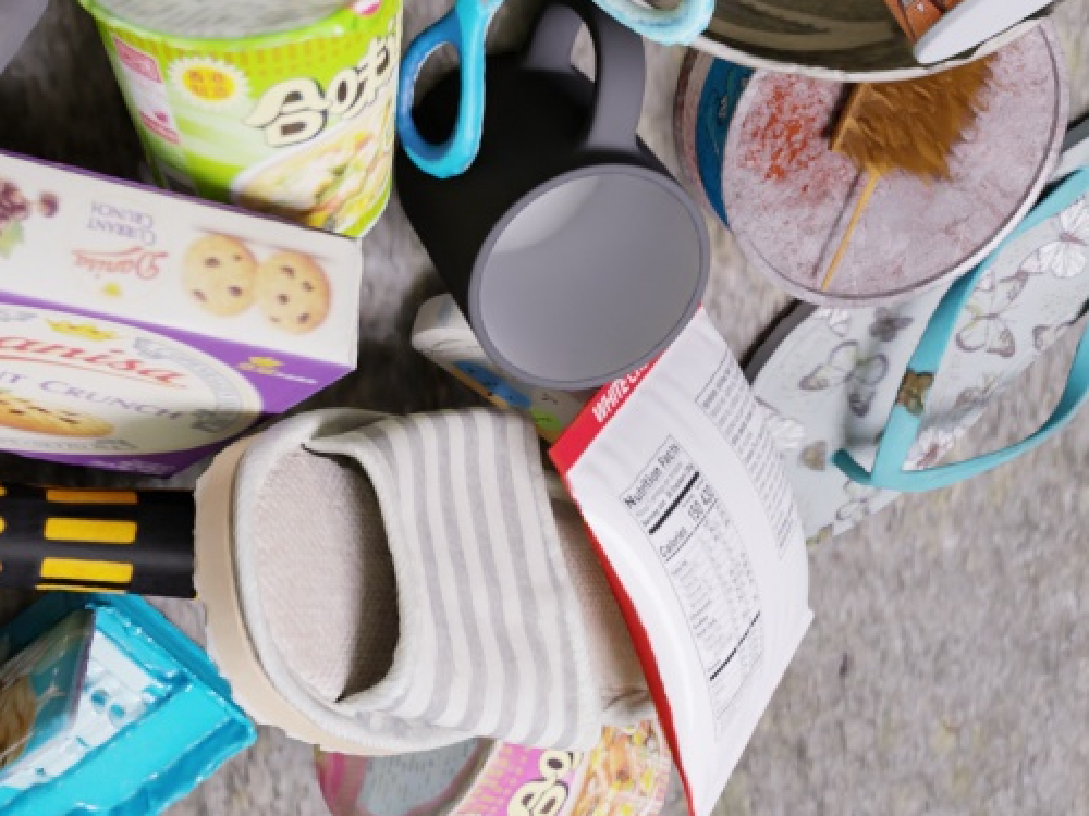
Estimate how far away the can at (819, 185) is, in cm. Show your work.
Opposite edges: (672, 131), (1066, 131)
Actual size across the line of sight ≈ 13.6 cm
Size in pixels = 1066 − 672 = 394 px
Focal length ≈ 2000 px
Distance from the camera = focal length × actual size / size in pixels = 2000 × 13.6 / 394 = 69.0 cm
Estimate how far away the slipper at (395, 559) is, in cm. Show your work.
Opposite edges: (196, 591), (611, 591)
Actual size across the line of sight ≈ 13.4 cm
Size in pixels = 611 − 196 = 415 px
Distance from the camera = focal length × actual size / size in pixels = 2000 × 13.4 / 415 = 64.6 cm
